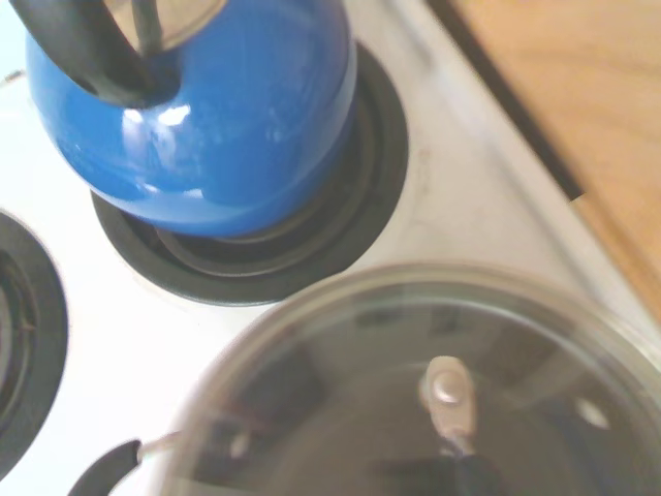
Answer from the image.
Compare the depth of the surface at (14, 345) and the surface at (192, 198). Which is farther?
surface at (14, 345)
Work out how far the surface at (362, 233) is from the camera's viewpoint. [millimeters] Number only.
328
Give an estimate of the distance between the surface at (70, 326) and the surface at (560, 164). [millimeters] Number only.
272
